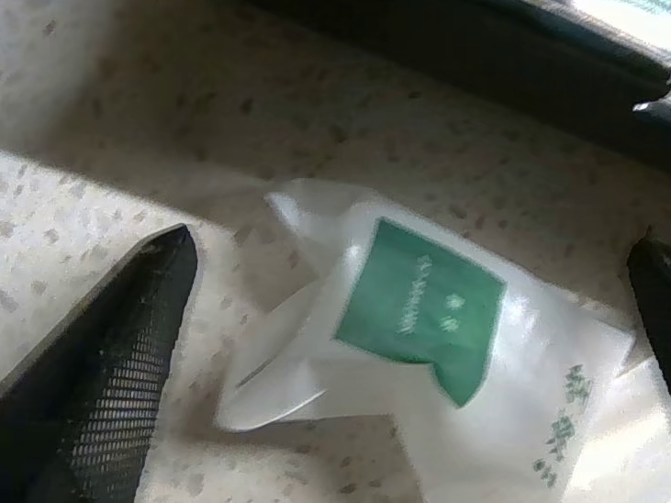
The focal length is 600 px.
Input: Compute the norm of the vector from the spot at pixel <403, 59> to the spot at pixel <137, 156>. Report lengths in cm. Round it.
Output: 6
Input: Compute the norm of the vector from the spot at pixel <389, 353> to the spot at pixel <136, 5>. Report lengths in cm. Round it.
Output: 9
Input: Compute the norm of the vector from the spot at pixel <48, 70> to the spot at pixel <411, 264>. Report lengths in cm. Round it.
Output: 9
Input: For my depth test, please say which of the spot at pixel <403, 59> and the spot at pixel <389, 353> is the farther object.
Output: spot at pixel <403, 59>
Input: Depth reading at the spot at pixel <48, 70>, in cm? Round it.
Output: 13
Input: What is the distance between the camera and the spot at pixel <136, 5>, in cm? Round it.
Output: 13
Input: Looking at this photo, what's the depth of the spot at pixel <411, 264>, in cm? Round it.
Output: 10
